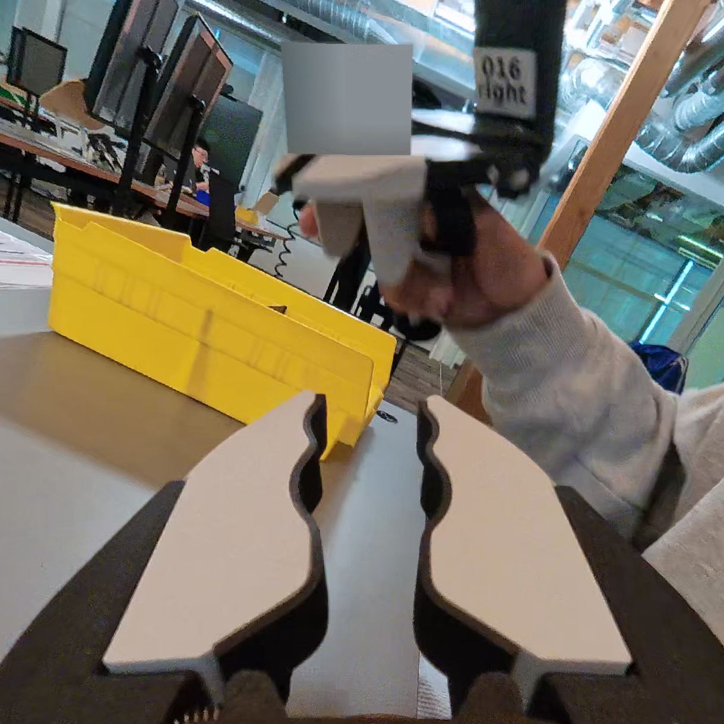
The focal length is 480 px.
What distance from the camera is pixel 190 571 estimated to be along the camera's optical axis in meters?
0.072

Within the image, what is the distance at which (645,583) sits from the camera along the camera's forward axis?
67mm

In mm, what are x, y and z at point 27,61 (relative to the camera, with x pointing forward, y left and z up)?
(3129, 1909, 1667)

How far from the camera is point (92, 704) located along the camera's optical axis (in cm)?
5.4

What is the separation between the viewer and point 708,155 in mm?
3461

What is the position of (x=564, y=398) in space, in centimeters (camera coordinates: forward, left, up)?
(30.5, -13.2, -2.7)

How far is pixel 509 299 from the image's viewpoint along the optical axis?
28.7cm

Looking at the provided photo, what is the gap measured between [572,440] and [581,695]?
28.8 centimetres

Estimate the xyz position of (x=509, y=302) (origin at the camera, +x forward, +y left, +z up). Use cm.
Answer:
(28.8, -8.8, 3.2)

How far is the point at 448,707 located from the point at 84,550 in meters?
0.188

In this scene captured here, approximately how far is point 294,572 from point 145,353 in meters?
0.388

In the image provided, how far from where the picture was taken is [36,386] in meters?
0.339

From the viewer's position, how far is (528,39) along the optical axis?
0.845ft

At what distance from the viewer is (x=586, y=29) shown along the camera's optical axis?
3761 mm

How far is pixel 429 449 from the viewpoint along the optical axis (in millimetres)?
100
